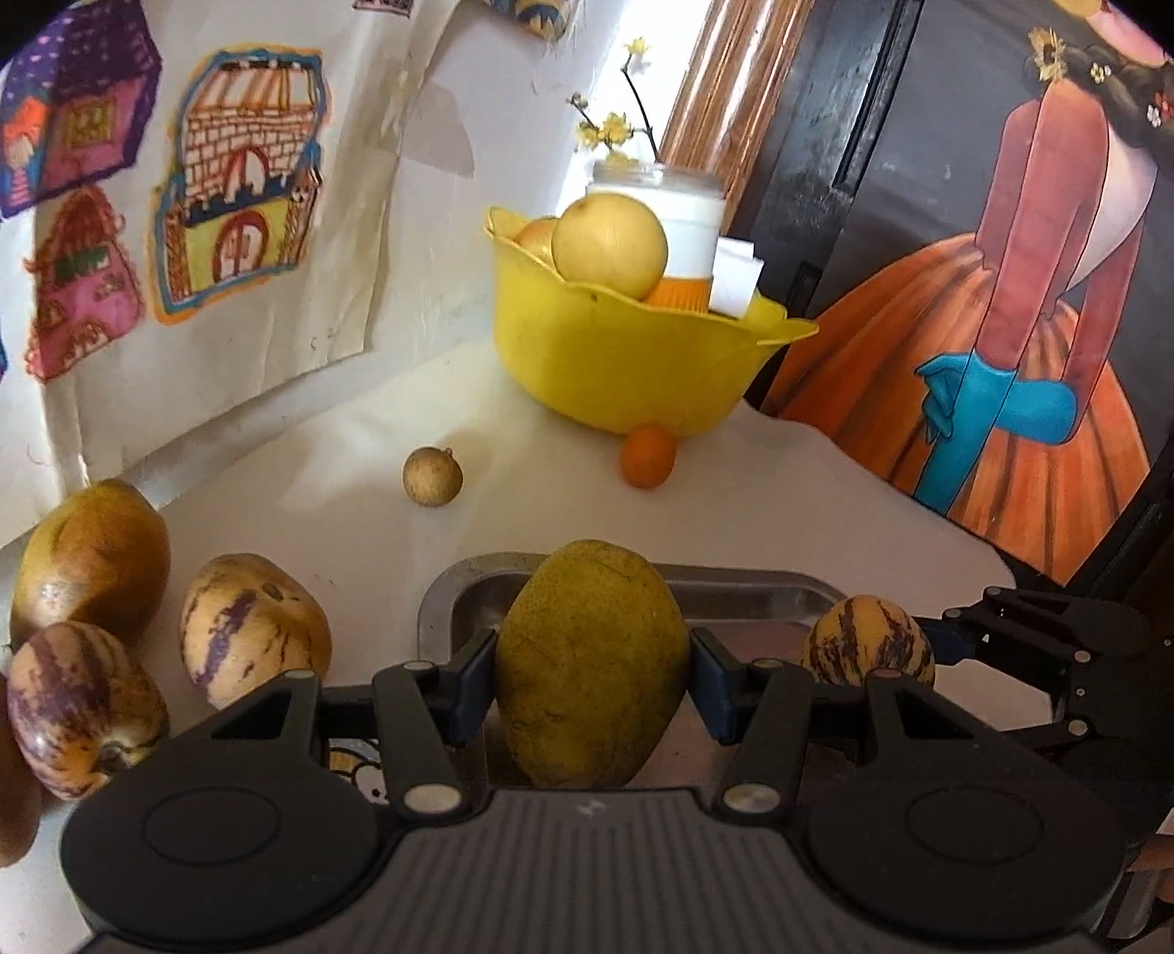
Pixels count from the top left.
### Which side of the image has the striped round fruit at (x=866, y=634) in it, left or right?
right

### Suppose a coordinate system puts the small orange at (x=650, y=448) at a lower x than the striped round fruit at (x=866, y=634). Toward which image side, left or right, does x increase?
right

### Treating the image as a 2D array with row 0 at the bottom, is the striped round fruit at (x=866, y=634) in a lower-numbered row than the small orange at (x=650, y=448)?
yes

